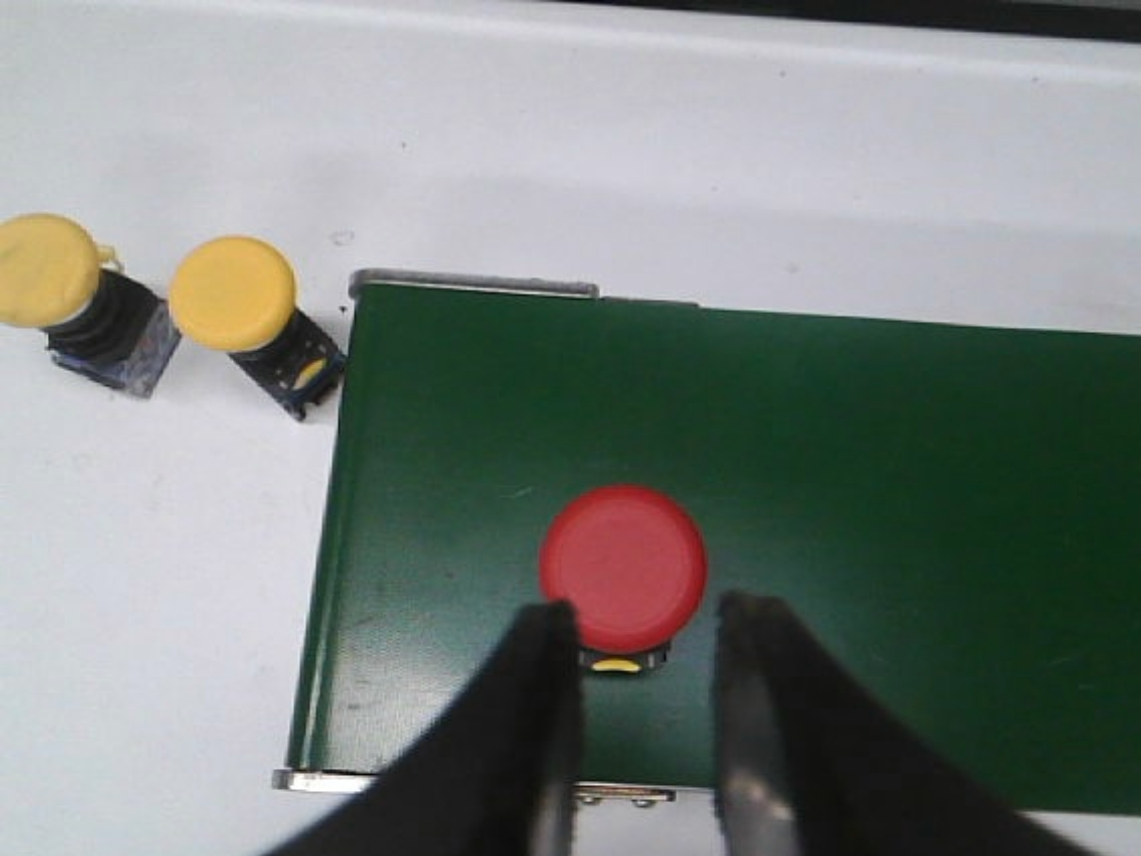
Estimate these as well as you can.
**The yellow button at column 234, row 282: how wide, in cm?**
3.7 cm

